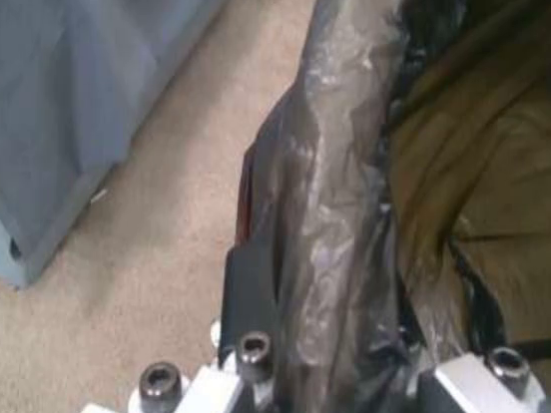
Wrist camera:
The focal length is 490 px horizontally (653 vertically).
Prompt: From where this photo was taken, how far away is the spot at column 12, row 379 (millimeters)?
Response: 399 mm

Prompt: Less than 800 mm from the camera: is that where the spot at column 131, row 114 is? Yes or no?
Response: yes

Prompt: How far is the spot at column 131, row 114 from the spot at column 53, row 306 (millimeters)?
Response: 161 mm

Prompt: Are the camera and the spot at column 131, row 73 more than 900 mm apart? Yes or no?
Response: no

